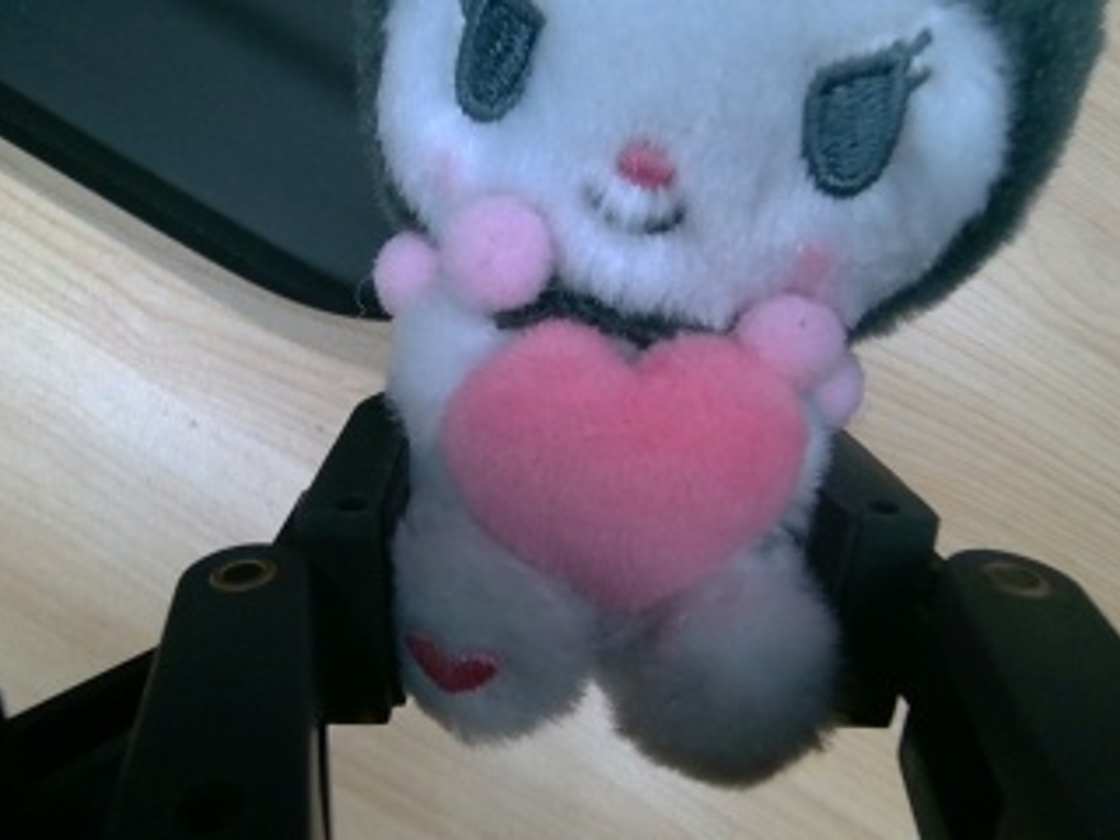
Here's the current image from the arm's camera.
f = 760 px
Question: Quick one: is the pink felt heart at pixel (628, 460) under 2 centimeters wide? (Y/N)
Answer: N.

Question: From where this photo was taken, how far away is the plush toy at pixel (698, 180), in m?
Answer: Approx. 0.071 meters.

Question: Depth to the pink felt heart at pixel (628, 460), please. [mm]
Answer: Approx. 74 millimeters.

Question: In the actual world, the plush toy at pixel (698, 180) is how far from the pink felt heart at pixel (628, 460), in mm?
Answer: Approx. 27 millimeters.

